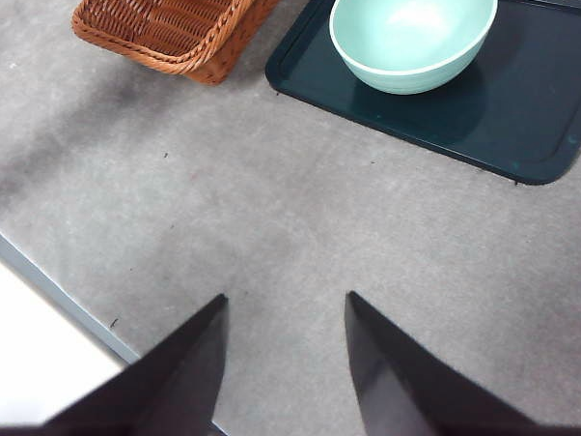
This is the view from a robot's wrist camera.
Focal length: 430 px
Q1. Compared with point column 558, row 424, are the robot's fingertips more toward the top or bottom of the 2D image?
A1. The robot's fingertips are nearer the top of the 2D image than point column 558, row 424.

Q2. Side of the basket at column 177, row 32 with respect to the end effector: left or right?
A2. I'd say left.

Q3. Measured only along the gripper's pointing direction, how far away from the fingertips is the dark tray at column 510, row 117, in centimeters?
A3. About 22.3 centimeters, forward only.

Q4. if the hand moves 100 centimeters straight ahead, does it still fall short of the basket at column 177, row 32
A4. no

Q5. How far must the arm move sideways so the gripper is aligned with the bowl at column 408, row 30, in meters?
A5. Probably 0.107 meters to the right.

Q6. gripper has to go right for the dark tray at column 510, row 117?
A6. yes

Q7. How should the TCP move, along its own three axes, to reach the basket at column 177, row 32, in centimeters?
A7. Move 11.6 centimeters to the left, 7.3 centimeters up and 40.2 centimeters forward.

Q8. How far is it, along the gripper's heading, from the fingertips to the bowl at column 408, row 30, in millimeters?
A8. Looks like 301 millimeters.

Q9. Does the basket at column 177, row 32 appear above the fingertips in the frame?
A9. Yes.

